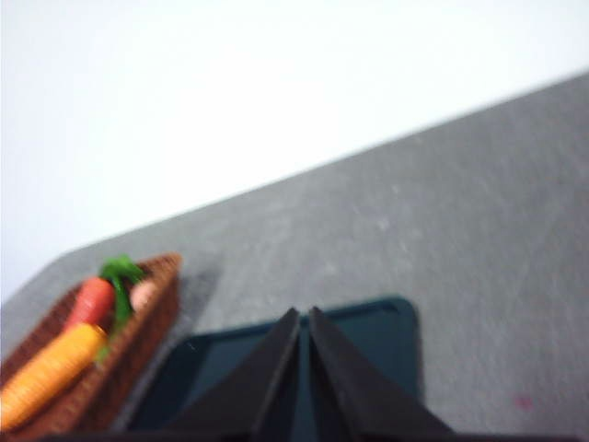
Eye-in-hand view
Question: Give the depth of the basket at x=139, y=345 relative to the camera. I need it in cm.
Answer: about 44.0 centimeters

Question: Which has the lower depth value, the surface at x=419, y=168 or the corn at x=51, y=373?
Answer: the corn at x=51, y=373

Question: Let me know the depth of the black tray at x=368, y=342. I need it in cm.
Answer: about 35.0 centimeters

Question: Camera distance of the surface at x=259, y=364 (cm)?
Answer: about 8.6 centimeters

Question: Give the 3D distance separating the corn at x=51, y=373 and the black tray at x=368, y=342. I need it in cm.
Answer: about 35.2 centimeters

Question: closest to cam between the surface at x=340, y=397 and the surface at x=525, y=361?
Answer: the surface at x=340, y=397

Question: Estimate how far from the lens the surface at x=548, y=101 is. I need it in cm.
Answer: about 60.3 centimeters

